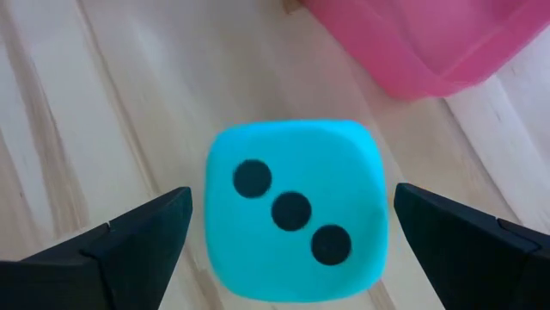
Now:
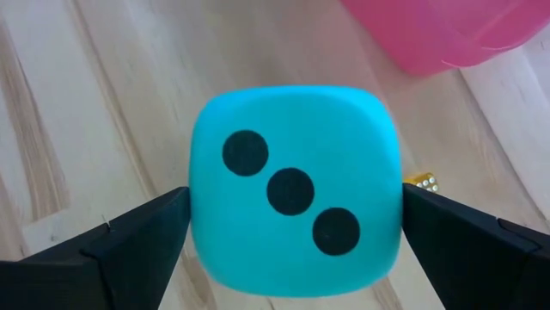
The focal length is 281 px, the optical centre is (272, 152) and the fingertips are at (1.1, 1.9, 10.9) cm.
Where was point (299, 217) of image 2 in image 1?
[299, 233]
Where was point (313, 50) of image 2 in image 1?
[309, 79]
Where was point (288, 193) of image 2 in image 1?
[289, 212]
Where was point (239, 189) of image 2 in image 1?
[246, 209]
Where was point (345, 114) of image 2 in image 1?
[336, 143]
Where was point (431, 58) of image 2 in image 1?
[413, 88]
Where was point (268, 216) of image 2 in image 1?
[272, 232]
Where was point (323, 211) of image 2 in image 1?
[320, 227]
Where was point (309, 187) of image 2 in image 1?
[307, 207]
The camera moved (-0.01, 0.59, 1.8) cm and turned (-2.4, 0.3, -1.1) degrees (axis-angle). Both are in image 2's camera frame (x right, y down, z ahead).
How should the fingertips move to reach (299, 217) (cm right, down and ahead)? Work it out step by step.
Same point in image 1: (299, 233)
Lens distortion: small
Corrected for the turn = (299, 233) rotated by (2.4, -0.3, 1.1) degrees = (296, 221)
Parallax in y = 221 - 217 = 4 px, too small to triangulate
Depth by eye: about 10.2 cm
Right of the camera = (x - centre x) * depth / focal length = (299 - 272) * 10.2 / 281 = 1.0 cm
Down from the camera = (y - centre y) * depth / focal length = (217 - 152) * 10.2 / 281 = 2.4 cm
From the fingertips = (right, down, depth) - fingertips = (1.0, 2.4, 10.2) - (1.1, 1.9, 10.9) = (-0.1, 0.5, -0.7) cm
Is that point where the fingertips would close? yes
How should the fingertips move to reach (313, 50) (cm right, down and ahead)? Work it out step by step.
Same point in image 1: (309, 79)
Lens distortion: small
Corrected for the turn = (309, 79) rotated by (2.4, -0.3, 1.1) degrees = (309, 67)
Parallax in y = 67 - 50 = 17 px
Pixels from centre = 67 - 152 = -85 px
Depth = (focal length * move down - pixels from centre * move ahead) / parallax = (281 * 0.59 - (-85) * 1.8) / 17 = (165.79 - (-153)) / 17 = 318.79 / 17 = 18.8 cm
Right of the camera = (x - centre x) * depth / focal length = (313 - 272) * 18.8 / 281 = 2.7 cm
Down from the camera = (y - centre y) * depth / focal length = (50 - 152) * 18.8 / 281 = -6.8 cm
From the fingertips = (right, down, depth) - fingertips = (2.7, -6.8, 18.8) - (1.1, 1.9, 10.9) = (1.6, -8.7, 7.9) cm
Is that point where the fingertips would close? no
